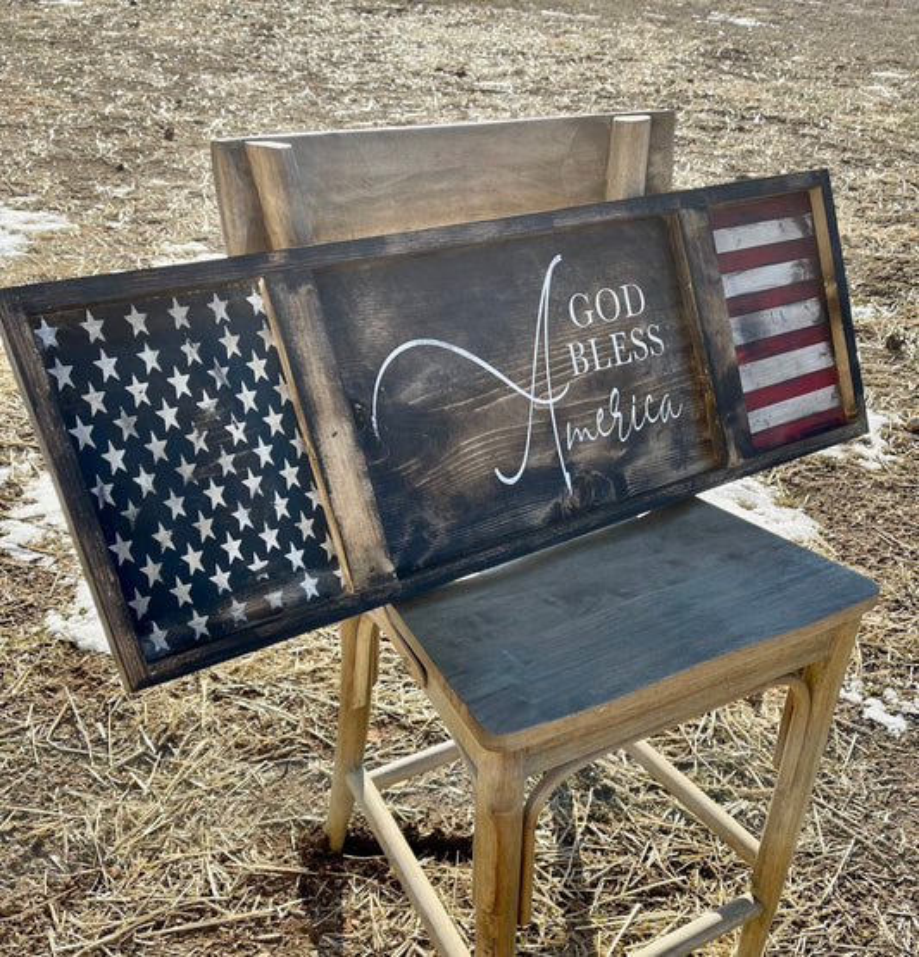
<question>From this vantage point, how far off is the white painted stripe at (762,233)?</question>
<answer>142.9 cm</answer>
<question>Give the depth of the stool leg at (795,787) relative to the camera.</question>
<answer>135.9 cm</answer>
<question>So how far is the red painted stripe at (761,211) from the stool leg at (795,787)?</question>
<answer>54.5 cm</answer>
